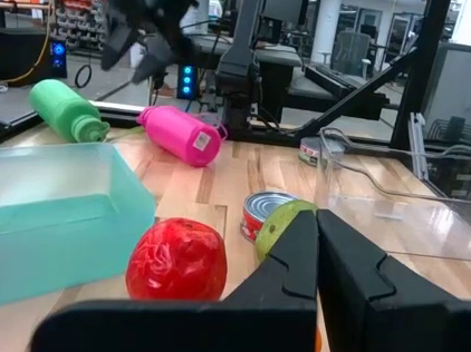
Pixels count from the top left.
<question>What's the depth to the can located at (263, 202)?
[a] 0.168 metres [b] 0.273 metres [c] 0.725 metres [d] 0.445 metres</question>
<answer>d</answer>
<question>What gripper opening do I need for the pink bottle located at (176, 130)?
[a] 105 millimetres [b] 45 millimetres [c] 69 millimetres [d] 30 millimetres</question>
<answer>c</answer>
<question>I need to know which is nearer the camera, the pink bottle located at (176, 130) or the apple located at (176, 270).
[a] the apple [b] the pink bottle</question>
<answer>a</answer>
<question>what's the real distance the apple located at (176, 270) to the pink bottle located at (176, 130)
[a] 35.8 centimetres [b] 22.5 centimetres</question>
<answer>a</answer>
